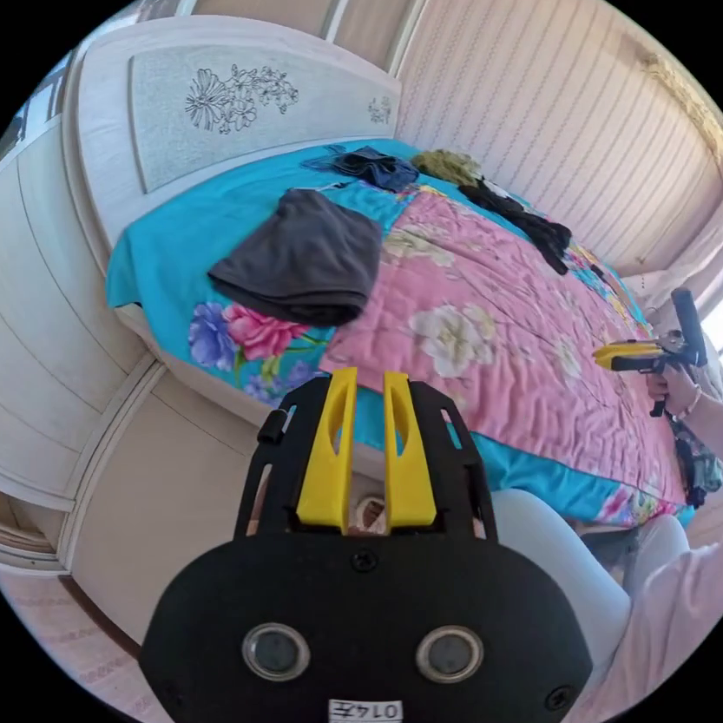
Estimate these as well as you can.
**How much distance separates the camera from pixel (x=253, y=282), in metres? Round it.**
0.33m.

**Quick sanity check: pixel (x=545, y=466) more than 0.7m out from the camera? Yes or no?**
No.

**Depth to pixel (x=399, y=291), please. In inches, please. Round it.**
14in.

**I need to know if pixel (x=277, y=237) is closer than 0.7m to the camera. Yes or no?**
Yes.

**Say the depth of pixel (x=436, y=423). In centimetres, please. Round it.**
9cm.

